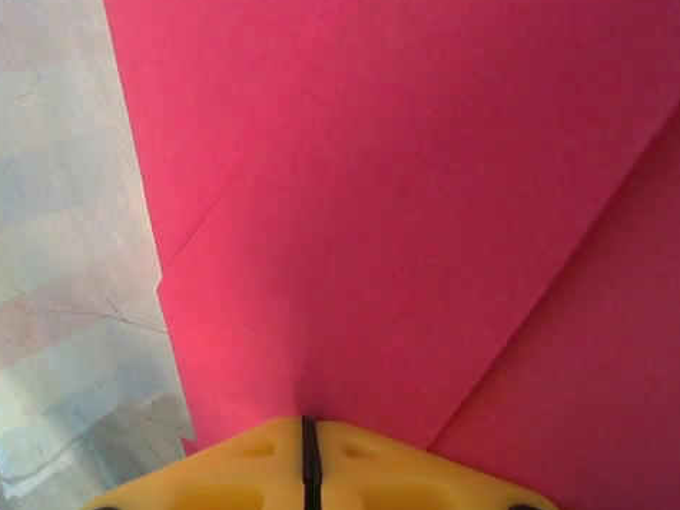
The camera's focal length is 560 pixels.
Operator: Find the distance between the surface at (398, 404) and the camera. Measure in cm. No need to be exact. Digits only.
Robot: 8
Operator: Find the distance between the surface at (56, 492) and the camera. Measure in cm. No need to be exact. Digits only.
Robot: 24
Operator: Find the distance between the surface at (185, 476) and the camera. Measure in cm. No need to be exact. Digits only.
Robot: 7
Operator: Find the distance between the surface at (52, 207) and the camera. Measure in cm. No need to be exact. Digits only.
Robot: 13
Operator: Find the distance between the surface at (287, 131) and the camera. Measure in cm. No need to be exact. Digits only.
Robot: 7
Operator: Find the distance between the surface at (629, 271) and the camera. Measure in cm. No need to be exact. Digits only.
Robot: 5
